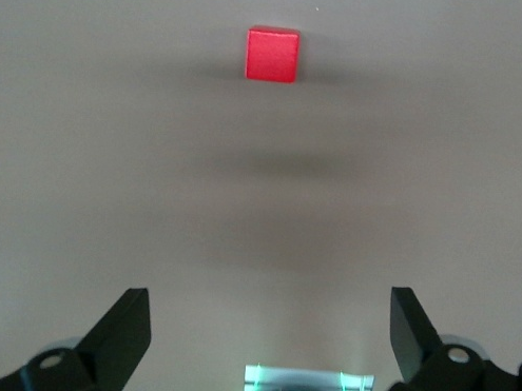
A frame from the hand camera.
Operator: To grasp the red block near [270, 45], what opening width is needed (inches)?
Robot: about 2.0 inches
